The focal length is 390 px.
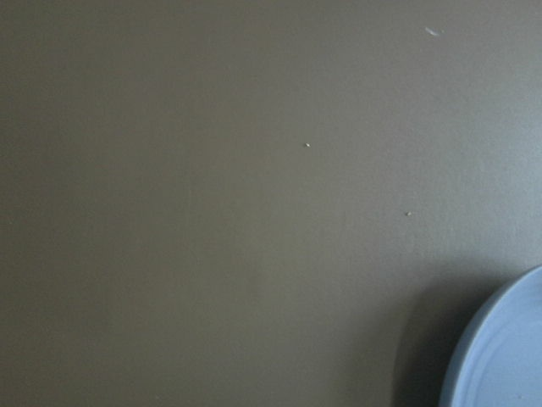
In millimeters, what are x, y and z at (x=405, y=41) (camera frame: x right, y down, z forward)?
(90, -111, 265)

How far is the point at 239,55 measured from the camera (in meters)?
0.229

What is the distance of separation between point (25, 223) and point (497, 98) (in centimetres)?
31.1

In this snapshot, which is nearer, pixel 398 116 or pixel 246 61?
pixel 246 61

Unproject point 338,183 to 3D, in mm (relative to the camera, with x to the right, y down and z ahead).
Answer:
(41, -14, 240)

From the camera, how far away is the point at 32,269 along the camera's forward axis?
18.8 centimetres

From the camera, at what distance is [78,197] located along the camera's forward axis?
0.645ft

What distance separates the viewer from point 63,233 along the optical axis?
7.60 inches

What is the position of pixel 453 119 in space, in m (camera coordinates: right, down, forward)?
(0.126, -0.060, 0.272)

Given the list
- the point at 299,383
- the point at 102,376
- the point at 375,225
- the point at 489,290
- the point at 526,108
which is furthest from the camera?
the point at 526,108

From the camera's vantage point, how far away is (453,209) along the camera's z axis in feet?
0.869

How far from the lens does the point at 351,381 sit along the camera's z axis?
0.757ft

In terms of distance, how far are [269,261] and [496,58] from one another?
0.228 metres

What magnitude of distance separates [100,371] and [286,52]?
20.2 cm

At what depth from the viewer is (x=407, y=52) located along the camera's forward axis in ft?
0.870

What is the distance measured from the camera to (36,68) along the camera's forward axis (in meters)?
0.196

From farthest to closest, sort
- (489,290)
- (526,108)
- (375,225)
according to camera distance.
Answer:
1. (526,108)
2. (489,290)
3. (375,225)

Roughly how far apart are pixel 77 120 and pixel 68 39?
43mm

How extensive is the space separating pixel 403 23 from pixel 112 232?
22.9cm

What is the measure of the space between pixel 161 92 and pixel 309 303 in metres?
0.144

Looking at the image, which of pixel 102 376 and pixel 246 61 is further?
pixel 246 61

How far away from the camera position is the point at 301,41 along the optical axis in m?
0.242
